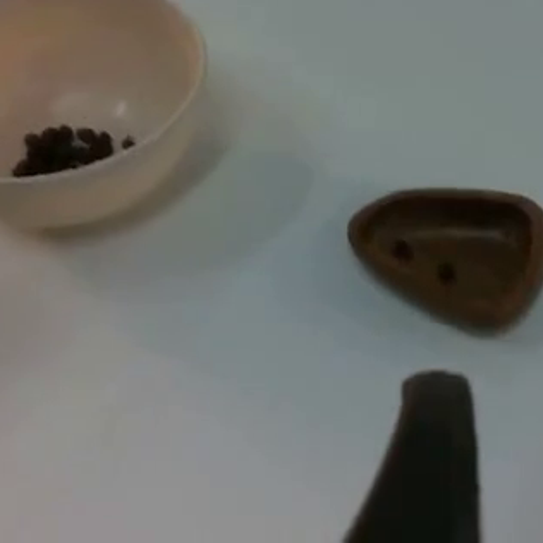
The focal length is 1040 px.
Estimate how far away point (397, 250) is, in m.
0.498
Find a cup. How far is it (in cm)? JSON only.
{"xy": [487, 234], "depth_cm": 49.7}
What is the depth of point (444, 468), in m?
0.094
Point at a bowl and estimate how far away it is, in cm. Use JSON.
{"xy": [31, 54], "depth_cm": 55.6}
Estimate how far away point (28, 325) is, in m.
0.478
